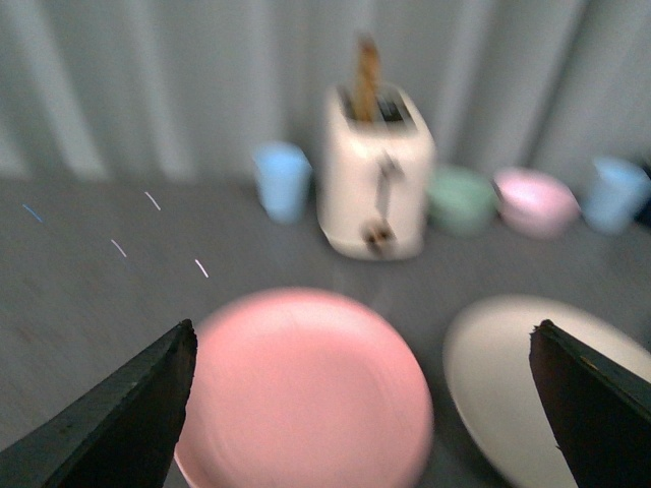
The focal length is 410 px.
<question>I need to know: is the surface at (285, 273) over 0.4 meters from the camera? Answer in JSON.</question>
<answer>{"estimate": true}</answer>
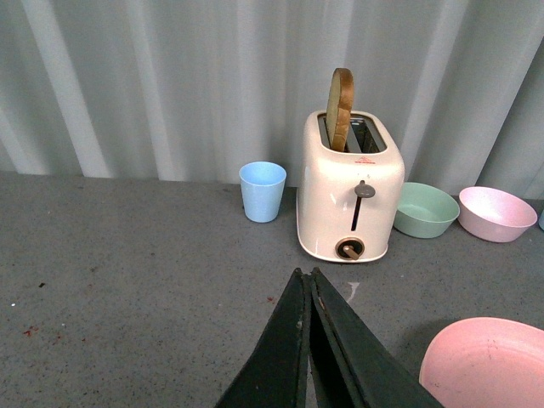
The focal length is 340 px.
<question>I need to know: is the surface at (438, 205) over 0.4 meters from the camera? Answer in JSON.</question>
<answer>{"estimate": true}</answer>
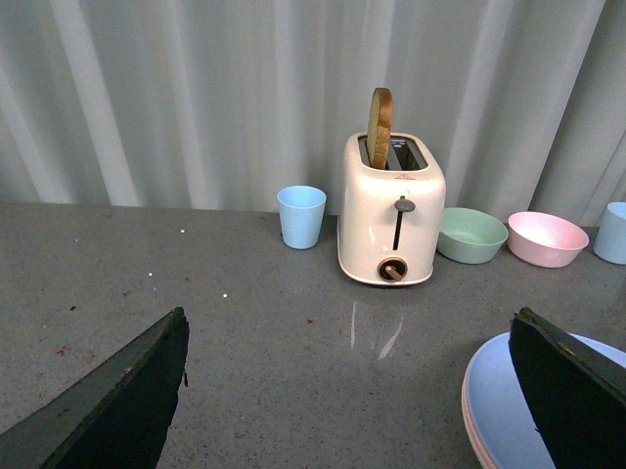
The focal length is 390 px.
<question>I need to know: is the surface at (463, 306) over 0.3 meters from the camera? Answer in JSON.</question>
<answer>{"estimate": true}</answer>
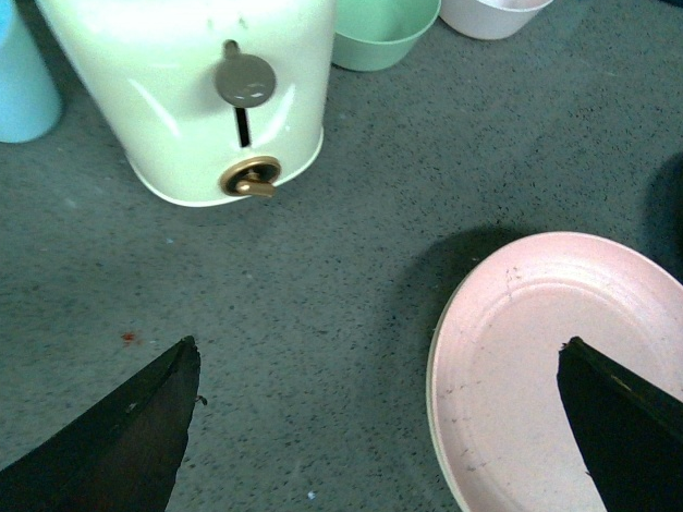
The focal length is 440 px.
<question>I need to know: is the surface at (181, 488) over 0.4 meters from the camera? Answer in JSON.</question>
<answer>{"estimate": false}</answer>
